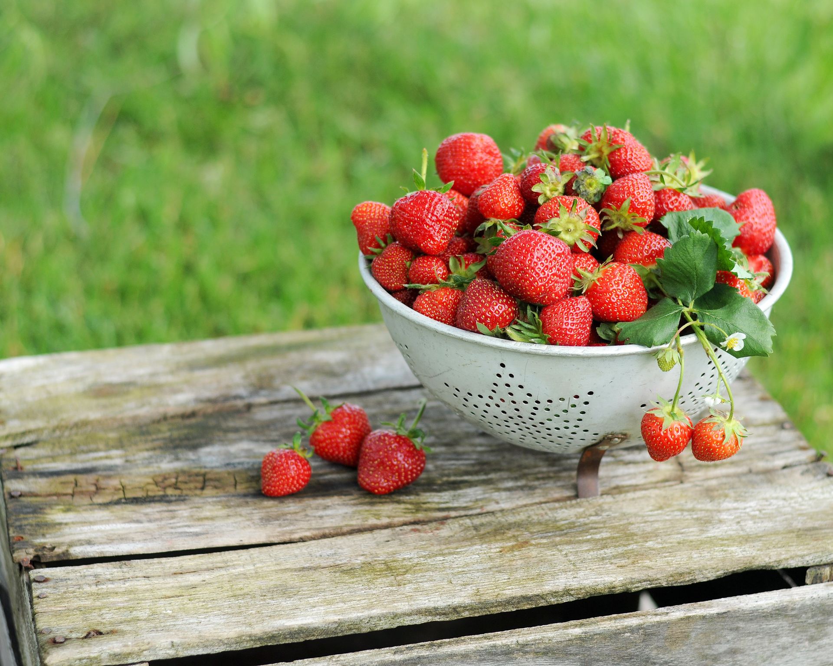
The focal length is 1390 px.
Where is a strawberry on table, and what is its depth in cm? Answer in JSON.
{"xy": [392, 456], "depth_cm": 78.7}
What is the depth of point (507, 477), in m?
0.818
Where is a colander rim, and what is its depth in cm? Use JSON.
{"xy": [572, 351], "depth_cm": 69.0}
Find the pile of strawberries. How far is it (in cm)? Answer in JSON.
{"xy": [547, 235], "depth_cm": 69.7}
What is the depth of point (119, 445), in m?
0.840
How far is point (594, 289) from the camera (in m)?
0.703
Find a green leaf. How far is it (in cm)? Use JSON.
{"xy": [735, 321], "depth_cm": 69.8}
